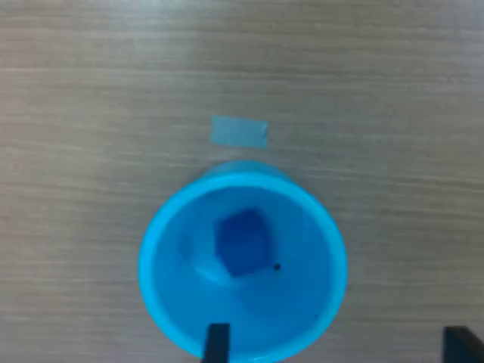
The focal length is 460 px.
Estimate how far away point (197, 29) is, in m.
0.262
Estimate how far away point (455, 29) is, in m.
0.260
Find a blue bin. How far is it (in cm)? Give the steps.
Position in the image: (162, 295)
Edges: (170, 197), (314, 340)
Size in the image = sqrt((314 - 170)**2 + (340 - 197)**2) = 203 px
Real size ~ 9.8 cm
Distance from the camera = focal length * real size / size in the image = 460 * 9.8 / 203 = 22.2 cm
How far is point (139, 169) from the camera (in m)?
0.282
